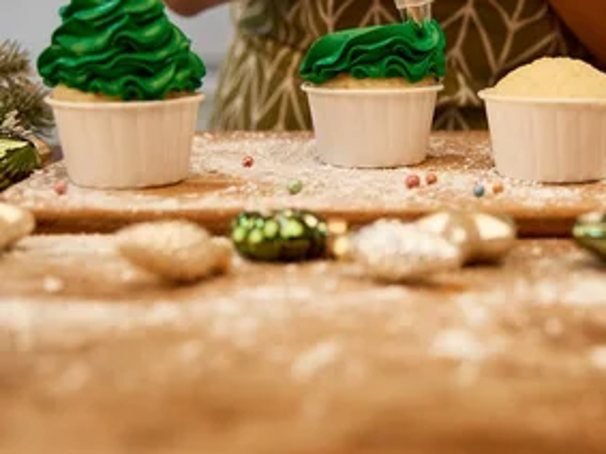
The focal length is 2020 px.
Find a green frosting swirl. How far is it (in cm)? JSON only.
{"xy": [118, 39], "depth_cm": 103.1}
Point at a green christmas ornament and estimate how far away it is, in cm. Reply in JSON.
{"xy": [279, 236], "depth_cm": 86.4}
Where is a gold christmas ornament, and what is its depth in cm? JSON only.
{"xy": [174, 251], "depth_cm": 82.6}
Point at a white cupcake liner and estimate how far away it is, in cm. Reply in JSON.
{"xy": [553, 138], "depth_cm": 103.5}
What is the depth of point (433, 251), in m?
0.830
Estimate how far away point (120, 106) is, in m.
1.021
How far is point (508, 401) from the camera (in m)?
0.706
